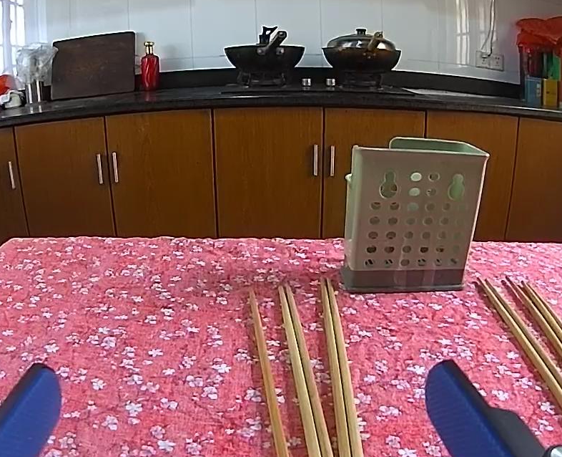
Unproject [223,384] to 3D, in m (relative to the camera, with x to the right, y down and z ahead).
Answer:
(-0.041, 0.113, 0.304)

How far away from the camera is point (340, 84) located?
173.1 cm

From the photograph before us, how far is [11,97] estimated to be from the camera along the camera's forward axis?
1834 mm

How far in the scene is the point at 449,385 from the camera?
0.325 ft

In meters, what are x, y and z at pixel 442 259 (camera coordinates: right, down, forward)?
(0.169, 0.031, 0.436)

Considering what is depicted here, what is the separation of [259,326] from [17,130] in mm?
1524

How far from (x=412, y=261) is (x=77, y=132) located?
1405 millimetres

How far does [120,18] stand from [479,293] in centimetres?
205.0

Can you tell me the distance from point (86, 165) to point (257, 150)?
0.64 metres

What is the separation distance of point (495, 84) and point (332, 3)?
0.96 metres

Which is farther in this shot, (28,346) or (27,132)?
(27,132)

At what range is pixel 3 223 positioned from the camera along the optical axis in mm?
1557

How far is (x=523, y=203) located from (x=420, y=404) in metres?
1.71

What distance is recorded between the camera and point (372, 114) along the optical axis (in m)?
1.53

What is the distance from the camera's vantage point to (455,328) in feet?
1.23

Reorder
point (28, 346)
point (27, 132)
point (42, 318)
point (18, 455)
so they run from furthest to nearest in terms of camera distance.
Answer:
point (27, 132), point (42, 318), point (28, 346), point (18, 455)

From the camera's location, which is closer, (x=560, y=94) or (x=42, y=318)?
(x=42, y=318)

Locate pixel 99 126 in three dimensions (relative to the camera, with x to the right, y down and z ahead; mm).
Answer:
(-651, -375, 1465)

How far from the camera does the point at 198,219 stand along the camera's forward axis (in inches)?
63.51

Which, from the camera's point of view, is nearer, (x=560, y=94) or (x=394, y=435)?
(x=394, y=435)

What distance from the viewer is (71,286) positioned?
1.437ft

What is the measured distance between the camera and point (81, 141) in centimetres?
147.8

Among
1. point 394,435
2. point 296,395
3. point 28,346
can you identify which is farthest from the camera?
point 28,346
